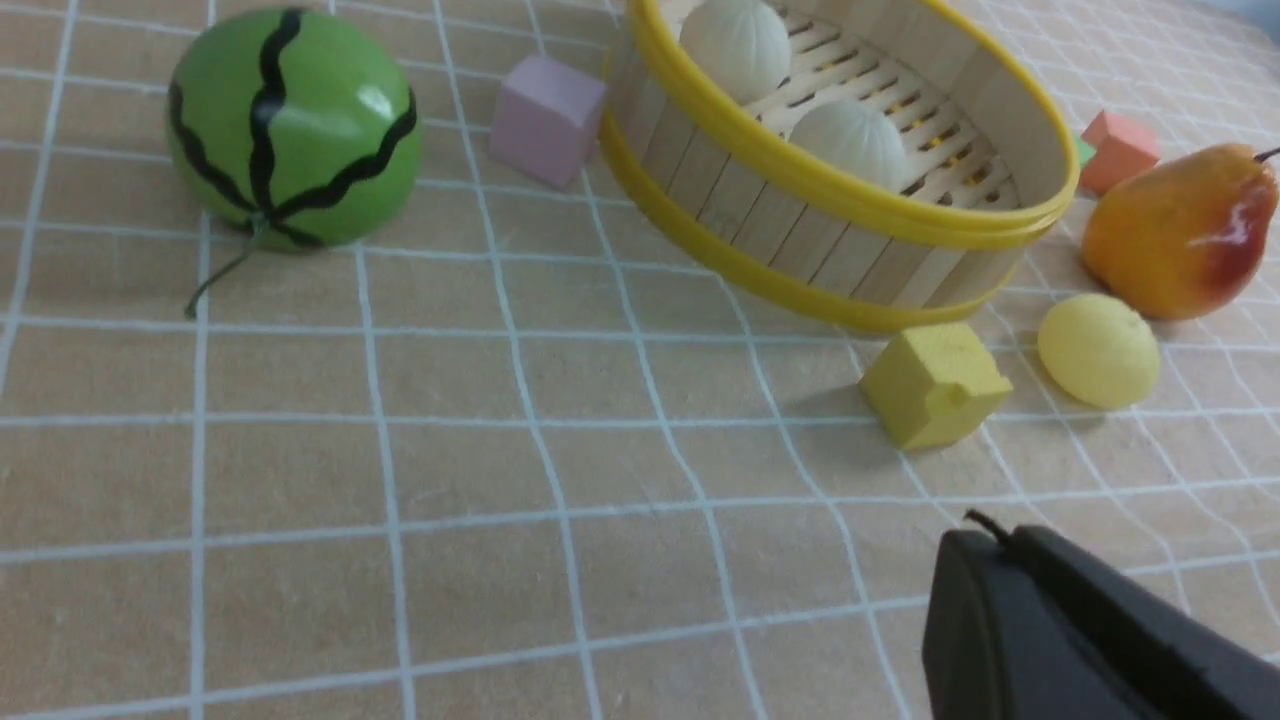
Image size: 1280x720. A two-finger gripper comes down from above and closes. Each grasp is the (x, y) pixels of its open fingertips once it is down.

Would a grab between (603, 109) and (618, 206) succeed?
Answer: No

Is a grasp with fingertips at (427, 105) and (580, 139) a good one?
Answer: No

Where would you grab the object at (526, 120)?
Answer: [[489, 85], [581, 201]]

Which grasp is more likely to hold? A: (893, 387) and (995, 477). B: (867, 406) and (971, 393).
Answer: B

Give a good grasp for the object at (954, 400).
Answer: [[851, 385], [996, 427]]

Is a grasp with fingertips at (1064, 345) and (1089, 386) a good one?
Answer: No

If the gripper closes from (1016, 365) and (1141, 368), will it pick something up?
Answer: Yes

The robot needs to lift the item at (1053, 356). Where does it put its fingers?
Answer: [[1017, 320], [1148, 414]]

